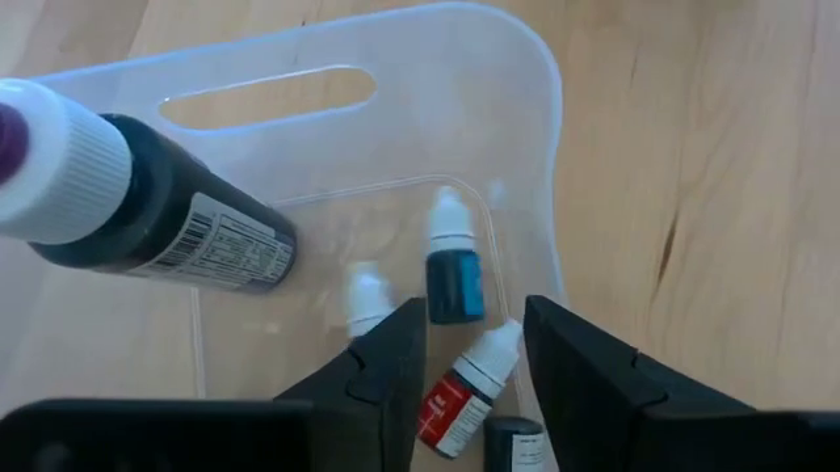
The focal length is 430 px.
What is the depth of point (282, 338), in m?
0.16
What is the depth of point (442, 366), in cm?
15.7
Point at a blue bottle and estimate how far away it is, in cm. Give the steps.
Pixel: (453, 262)
Edges: (426, 257), (477, 253)
Apparent size = sqrt((477 - 426)**2 + (257 - 253)**2) = 51 px
Physical size ~ 1.8 cm
Distance from the camera = focal length * physical size / apparent size = 430 * 1.8 / 51 = 15.2 cm
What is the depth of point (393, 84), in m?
0.18
